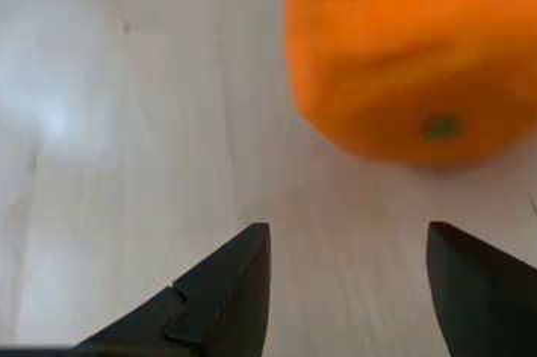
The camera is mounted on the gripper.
State the lateral offset of the orange with respect to the gripper tips. Answer: right 1.4 centimeters
